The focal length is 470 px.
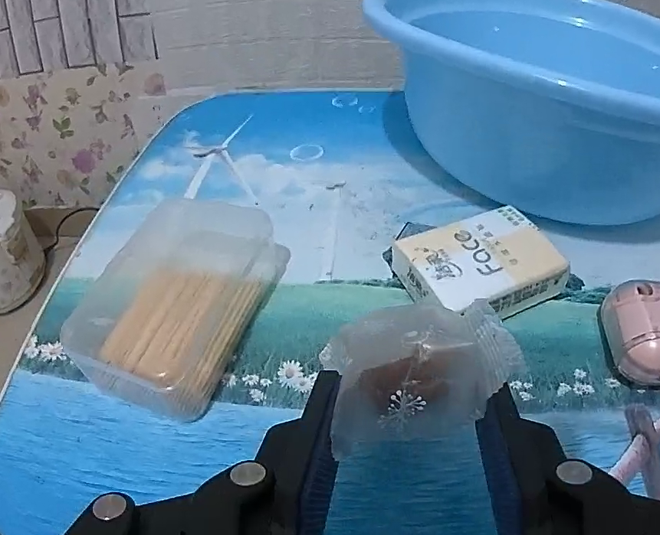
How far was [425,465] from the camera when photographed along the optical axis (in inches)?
5.78

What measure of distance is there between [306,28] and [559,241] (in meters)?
0.641

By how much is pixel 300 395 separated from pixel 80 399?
0.313 ft

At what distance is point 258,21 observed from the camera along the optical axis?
70.6cm

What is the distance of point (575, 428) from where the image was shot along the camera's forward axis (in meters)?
0.149

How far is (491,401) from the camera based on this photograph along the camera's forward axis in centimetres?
9.5

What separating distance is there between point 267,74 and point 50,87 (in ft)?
1.622

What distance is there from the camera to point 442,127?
8.96 inches

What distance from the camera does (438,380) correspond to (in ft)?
0.339

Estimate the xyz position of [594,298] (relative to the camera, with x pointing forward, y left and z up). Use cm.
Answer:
(19.2, -12.1, -1.5)

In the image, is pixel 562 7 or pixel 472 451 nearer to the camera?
pixel 472 451

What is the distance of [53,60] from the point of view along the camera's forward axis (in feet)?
2.554

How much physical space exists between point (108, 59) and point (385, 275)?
0.830 meters

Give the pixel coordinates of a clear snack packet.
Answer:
(412, 365)

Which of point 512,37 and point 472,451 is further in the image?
point 512,37

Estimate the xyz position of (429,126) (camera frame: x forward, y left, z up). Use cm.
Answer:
(23.9, -5.1, 7.5)

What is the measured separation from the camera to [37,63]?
785 millimetres

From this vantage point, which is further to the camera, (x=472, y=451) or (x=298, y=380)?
(x=298, y=380)
